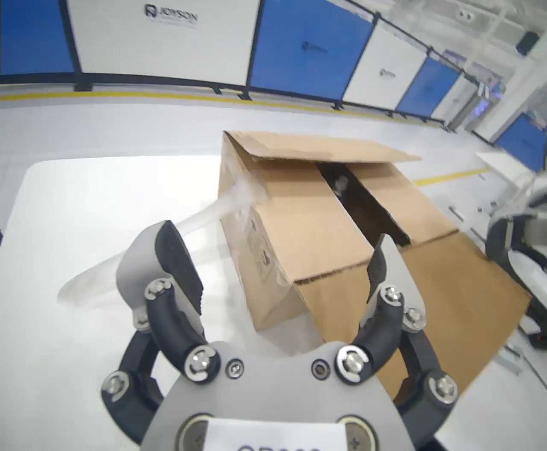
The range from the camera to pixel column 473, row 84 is 150.1 in.
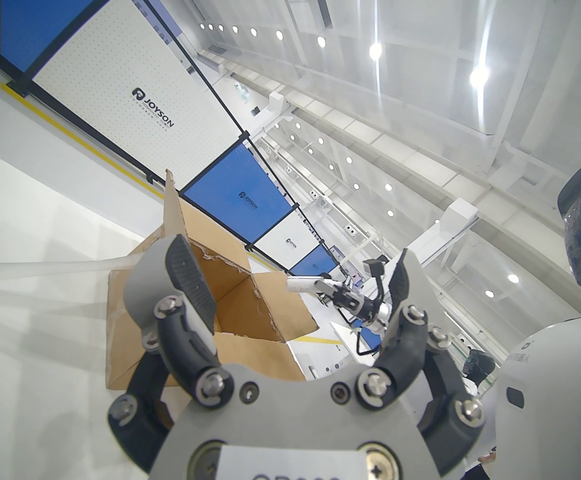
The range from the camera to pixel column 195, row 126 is 85.3 in.
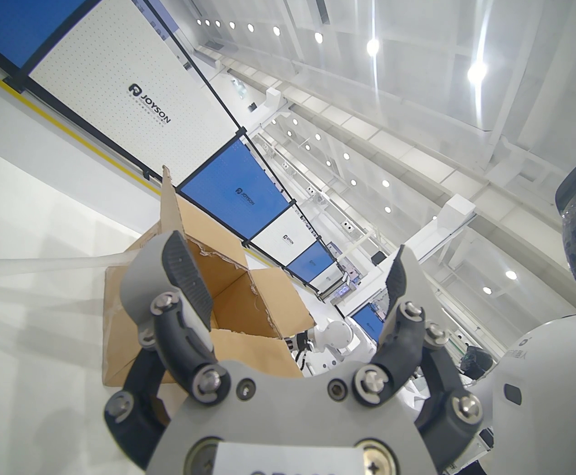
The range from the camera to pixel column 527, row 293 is 179.2 in.
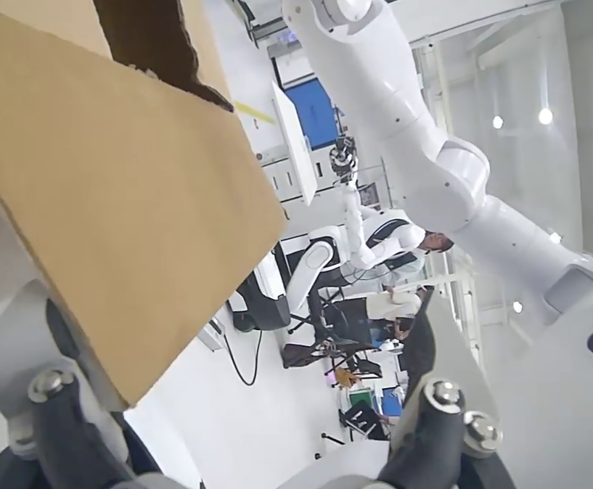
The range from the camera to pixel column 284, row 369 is 113.1 in.
